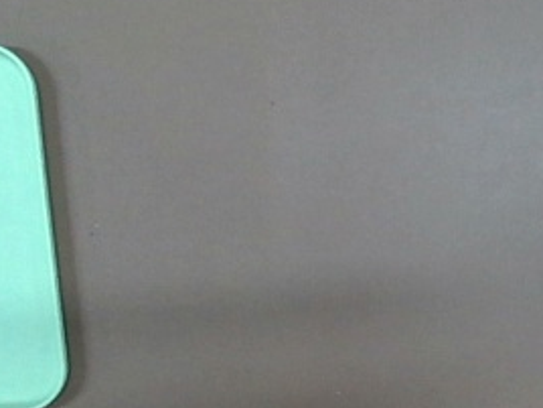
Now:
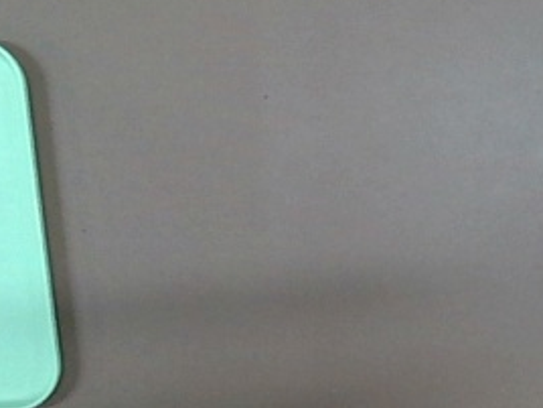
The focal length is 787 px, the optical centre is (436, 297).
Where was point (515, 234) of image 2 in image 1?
[518, 239]
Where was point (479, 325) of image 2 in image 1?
[482, 330]
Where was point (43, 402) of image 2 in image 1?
[49, 404]
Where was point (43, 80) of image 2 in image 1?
[53, 85]
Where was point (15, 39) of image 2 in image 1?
[25, 44]
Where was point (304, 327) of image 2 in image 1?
[309, 331]
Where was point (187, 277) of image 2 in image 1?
[193, 280]
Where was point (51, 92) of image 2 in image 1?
[61, 97]
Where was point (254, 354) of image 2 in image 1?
[259, 357]
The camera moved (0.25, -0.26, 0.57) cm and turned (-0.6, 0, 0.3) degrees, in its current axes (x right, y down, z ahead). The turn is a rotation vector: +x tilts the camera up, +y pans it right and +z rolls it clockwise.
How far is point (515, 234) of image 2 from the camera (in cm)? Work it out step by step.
Match in image 1: (518, 239)
Lens distortion: small
Without the rotation = (518, 239) rotated by (0.6, 0, -0.3) degrees = (518, 230)
Parallax in y = 230 - 234 = -4 px, too small to triangulate
Depth by eye ≈ 56.2 cm
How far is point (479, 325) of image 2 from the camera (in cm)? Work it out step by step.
Match in image 1: (482, 330)
Lens distortion: small
Without the rotation = (482, 330) rotated by (0.6, 0, -0.3) degrees = (482, 322)
Parallax in x = 482 - 479 = 3 px, too small to triangulate
Depth by eye ≈ 57.0 cm
